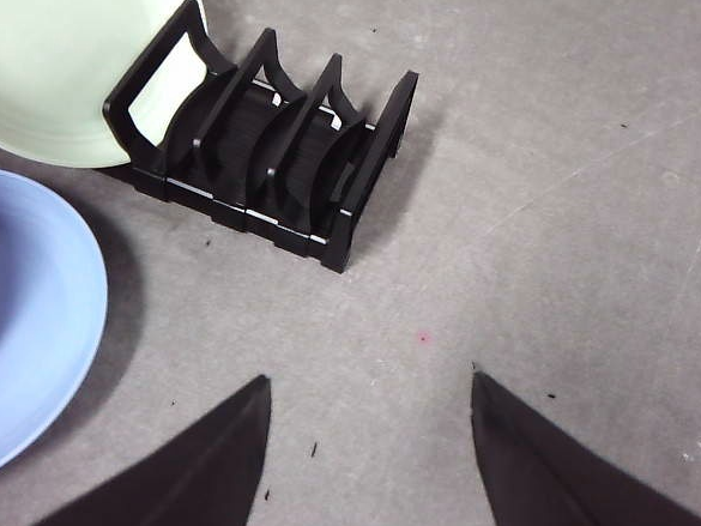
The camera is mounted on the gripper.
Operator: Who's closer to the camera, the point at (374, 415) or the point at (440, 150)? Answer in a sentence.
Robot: Measured from the camera, the closer of the point at (374, 415) and the point at (440, 150) is the point at (374, 415).
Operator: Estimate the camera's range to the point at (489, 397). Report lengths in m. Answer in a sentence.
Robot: The z-distance from the camera to the point at (489, 397) is 0.105 m.
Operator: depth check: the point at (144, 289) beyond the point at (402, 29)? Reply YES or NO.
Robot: NO.
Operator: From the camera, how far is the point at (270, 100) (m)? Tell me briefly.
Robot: The point at (270, 100) is at a depth of 0.398 m.
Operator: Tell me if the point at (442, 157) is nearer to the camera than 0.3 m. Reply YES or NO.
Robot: NO.
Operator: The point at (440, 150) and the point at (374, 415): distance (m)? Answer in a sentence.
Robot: The 3D distance between the point at (440, 150) and the point at (374, 415) comes to 0.209 m.
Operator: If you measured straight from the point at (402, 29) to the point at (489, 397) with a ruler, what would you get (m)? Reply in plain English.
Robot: Straight-line distance, the point at (402, 29) to the point at (489, 397): 0.429 m.
